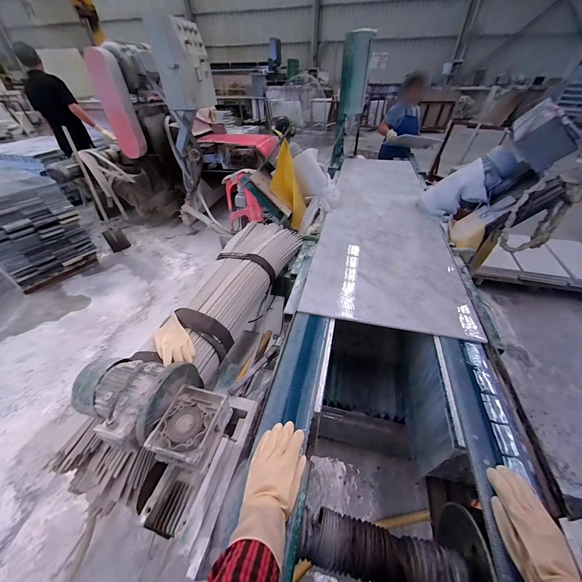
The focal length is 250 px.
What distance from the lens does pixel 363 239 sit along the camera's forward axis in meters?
1.288

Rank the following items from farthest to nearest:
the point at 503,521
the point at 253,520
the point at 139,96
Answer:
the point at 139,96
the point at 503,521
the point at 253,520

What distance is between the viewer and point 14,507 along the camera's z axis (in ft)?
3.378

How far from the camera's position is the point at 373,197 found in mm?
1702

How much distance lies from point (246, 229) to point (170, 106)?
4.936ft

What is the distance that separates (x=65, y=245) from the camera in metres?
2.057

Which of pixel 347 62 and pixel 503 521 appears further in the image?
pixel 347 62

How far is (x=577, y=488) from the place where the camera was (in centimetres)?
53.4

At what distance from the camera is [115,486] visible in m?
0.652

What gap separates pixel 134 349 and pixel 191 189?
1693 mm

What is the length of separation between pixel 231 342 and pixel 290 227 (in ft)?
2.839

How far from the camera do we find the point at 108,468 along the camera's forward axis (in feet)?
2.156

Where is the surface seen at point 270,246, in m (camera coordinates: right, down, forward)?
(-0.101, -0.214, 1.205)

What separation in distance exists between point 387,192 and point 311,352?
1.419m

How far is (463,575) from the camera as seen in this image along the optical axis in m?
0.476

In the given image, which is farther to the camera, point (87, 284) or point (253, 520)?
point (87, 284)

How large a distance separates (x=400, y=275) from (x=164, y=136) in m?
2.409

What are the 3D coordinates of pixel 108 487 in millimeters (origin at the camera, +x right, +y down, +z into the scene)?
(-472, 508, 649)

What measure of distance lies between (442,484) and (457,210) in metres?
1.303

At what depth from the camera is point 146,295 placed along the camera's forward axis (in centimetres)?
201.8

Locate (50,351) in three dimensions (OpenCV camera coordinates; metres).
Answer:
(-1.548, 0.388, 1.614)

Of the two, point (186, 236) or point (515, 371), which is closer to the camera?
point (515, 371)

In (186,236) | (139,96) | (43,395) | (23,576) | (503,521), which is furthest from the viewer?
(186,236)
